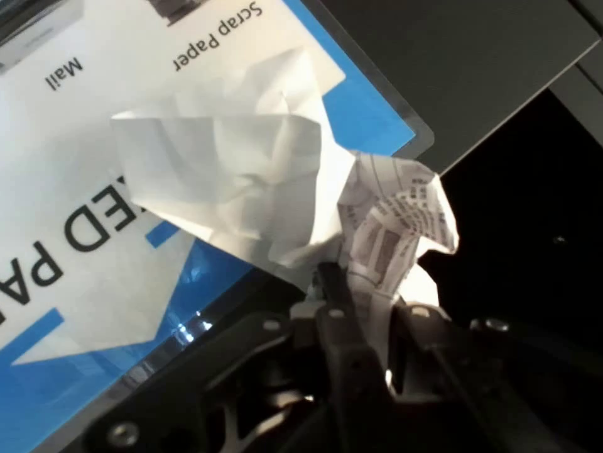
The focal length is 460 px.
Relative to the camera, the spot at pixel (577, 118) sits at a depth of 24.3 cm.
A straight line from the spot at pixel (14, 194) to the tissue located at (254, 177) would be 10.8 cm long.
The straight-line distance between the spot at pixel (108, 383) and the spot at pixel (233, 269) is 6.8 cm.
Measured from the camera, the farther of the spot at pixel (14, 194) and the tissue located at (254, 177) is the spot at pixel (14, 194).
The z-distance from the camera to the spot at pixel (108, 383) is 18.0 cm.
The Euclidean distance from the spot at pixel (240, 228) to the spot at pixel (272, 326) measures 5.0 cm.
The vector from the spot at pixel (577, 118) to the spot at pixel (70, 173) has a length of 24.3 cm.
